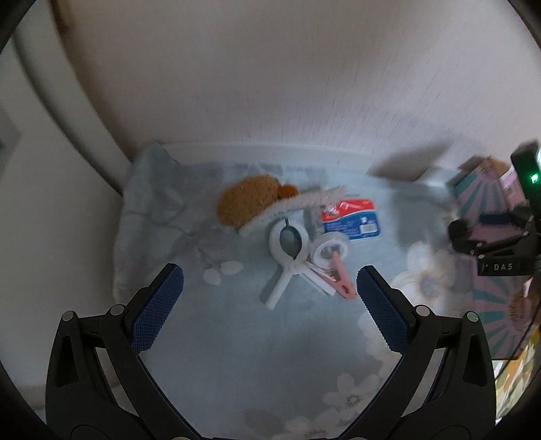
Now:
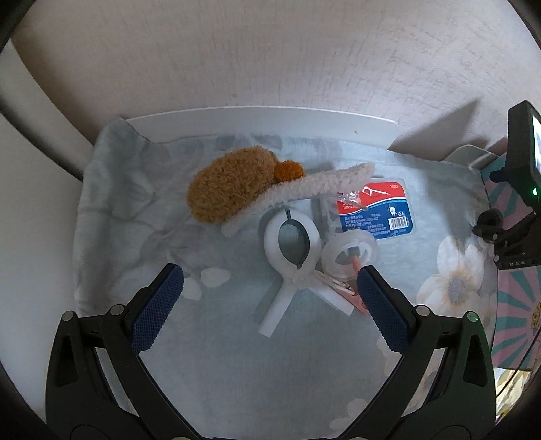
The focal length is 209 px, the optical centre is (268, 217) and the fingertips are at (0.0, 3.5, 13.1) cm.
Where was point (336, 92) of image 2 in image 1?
[322, 134]
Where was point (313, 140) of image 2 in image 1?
[306, 169]
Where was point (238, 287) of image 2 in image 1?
[249, 275]
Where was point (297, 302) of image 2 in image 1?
[292, 285]
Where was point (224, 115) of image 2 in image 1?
[240, 149]
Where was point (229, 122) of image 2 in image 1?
[244, 154]
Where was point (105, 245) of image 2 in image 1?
[144, 241]
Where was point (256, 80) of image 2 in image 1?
[265, 125]
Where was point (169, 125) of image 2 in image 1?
[197, 153]
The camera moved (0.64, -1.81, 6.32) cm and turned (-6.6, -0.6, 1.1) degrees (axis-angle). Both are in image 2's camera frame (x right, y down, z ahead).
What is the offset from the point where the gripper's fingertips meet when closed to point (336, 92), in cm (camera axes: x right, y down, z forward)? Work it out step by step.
Same point in image 1: (322, 134)
Lens distortion: too large to triangulate
Estimated depth: about 14.5 cm
Right of the camera: about 5.6 cm
Down from the camera: about -10.4 cm
Offset = (right, down, depth) - fingertips = (5.6, -10.4, 14.5) - (0.0, 3.5, 13.1) = (5.6, -13.9, 1.4) cm
Between the fingers? no
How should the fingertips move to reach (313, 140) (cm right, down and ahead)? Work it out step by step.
Same point in image 1: (306, 169)
Lens distortion: small
With the camera's turn undone = (306, 169) rotated by (6.6, 0.6, -1.1) degrees = (308, 142)
Disparity in x = 308 - 313 = -5 px, too small to triangulate
Estimated depth: about 19.1 cm
Right of the camera: about 4.4 cm
Down from the camera: about -7.5 cm
Offset = (right, down, depth) - fingertips = (4.4, -7.5, 19.1) - (0.0, 3.5, 13.1) = (4.4, -11.0, 6.0) cm
Between the fingers? no
